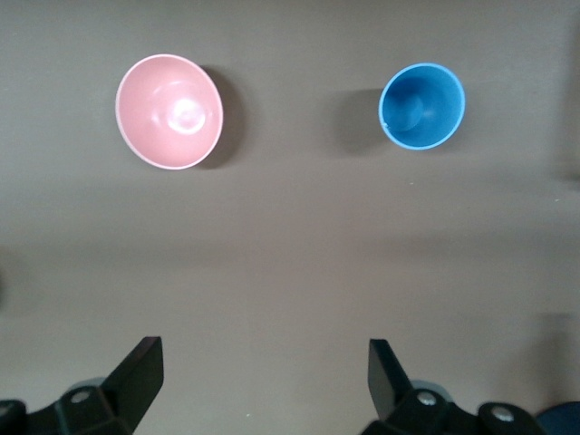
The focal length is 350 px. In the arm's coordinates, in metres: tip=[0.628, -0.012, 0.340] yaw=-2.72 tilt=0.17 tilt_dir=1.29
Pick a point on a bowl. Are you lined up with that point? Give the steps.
Bowl: pixel (168, 103)
Going straight down, the gripper lands at: (308, 203)
Offset right in the image ≈ -0.185 m
Offset up in the image ≈ 0.135 m
Image right, in the arm's axes = (cos(yaw), sin(yaw)) = (cos(-2.72), sin(-2.72)) = (-0.912, -0.409)
Image up, in the arm's axes = (-sin(yaw), cos(yaw)) = (0.409, -0.912)
Move = offset right * image right + offset up * image up = -0.185 * (-0.912, -0.409) + 0.135 * (0.409, -0.912) = (0.224, -0.047) m
Target = tip + move = (0.628, -0.012) + (0.224, -0.047) = (0.852, -0.059) m
Distance to move = sqrt(0.224^2 + (-0.047)^2) = 0.229 m
Lined up (within 0.02 m)? 0.229 >= 0.02, so no
